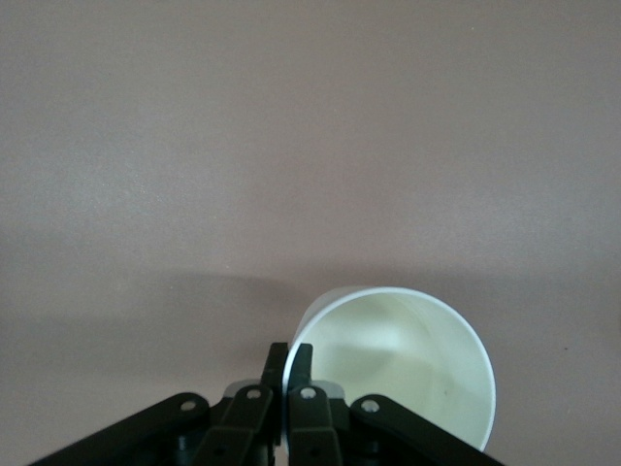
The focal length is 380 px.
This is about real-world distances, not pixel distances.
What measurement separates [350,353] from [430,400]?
1.91 inches

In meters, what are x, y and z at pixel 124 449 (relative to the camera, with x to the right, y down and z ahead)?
(-0.047, 0.053, 0.092)

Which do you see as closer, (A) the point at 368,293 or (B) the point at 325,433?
(B) the point at 325,433

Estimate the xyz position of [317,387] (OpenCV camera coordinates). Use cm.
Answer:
(0.1, 4.9, 12.2)

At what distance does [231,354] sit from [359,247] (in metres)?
0.121

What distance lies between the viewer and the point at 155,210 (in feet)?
0.864

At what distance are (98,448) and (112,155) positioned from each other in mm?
218

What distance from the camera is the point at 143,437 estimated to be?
97 mm

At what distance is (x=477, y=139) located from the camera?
0.290 meters

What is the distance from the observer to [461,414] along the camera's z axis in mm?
160

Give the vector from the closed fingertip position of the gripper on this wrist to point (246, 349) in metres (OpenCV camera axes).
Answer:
(-0.037, 0.018, 0.105)

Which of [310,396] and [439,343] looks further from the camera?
[439,343]

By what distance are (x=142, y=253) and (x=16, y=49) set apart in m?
0.162

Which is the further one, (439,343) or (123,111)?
(123,111)

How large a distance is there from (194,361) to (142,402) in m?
0.045

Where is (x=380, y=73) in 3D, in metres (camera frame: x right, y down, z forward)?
(0.051, -0.123, 0.282)

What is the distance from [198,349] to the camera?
0.266 meters

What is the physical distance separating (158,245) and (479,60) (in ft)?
0.916

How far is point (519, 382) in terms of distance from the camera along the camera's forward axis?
293 millimetres

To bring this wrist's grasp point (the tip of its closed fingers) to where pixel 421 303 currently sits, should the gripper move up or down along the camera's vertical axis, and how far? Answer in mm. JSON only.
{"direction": "up", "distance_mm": 33}

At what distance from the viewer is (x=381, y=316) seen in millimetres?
209

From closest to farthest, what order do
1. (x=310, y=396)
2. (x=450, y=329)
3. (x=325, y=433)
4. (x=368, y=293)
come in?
(x=325, y=433) → (x=310, y=396) → (x=368, y=293) → (x=450, y=329)

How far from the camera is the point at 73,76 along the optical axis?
10.15 inches

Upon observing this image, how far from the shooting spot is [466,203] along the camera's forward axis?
289 mm

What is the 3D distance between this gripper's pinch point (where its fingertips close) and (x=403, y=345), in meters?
0.073

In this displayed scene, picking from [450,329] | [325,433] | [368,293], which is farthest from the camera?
[450,329]

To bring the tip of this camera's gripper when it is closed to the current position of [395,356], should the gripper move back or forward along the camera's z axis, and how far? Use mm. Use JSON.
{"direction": "forward", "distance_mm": 43}
